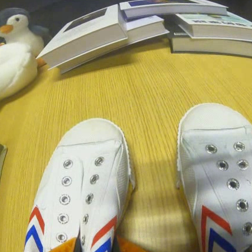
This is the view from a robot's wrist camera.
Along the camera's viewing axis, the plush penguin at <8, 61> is 332 mm out.
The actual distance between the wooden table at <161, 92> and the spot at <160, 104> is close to 26 mm.
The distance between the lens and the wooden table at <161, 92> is 265 mm.
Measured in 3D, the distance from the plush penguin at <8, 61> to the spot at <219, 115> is 394 mm.
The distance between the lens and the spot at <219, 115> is 168 mm.
